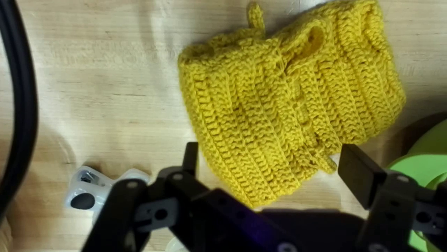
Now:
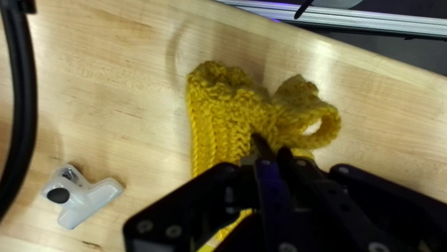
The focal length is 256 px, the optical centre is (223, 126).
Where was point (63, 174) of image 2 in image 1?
[81, 178]
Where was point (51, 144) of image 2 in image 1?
[58, 149]
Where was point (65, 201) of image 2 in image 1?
[92, 204]
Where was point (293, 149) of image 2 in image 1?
moved
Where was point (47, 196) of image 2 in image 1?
[71, 205]
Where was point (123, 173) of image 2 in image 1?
[144, 160]
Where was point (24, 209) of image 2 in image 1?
[57, 221]
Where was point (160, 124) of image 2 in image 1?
[167, 96]
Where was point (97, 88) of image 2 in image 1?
[85, 73]
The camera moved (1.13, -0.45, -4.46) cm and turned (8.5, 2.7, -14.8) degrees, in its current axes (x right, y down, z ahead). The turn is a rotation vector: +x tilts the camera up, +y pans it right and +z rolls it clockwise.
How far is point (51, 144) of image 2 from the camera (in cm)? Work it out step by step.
Match in image 1: (58, 149)
Lens distortion: small
Without the rotation = (58, 149) rotated by (-8.5, -2.7, 14.8) degrees = (33, 142)
Parallax in x = 33 - 51 = -18 px
Pixels from centre = 33 - 223 = -190 px
Depth = (focal length × move right - pixels from centre × move ahead) / parallax = (256 × 1.13 - (-190) × (-4.46)) / (-18) = (289.28 - 847.4) / (-18) = -558.12 / (-18) = 31.0 cm
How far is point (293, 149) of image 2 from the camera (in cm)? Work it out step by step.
Match in image 1: it moved, so can't triangulate
Depth by eye ≈ 15.8 cm
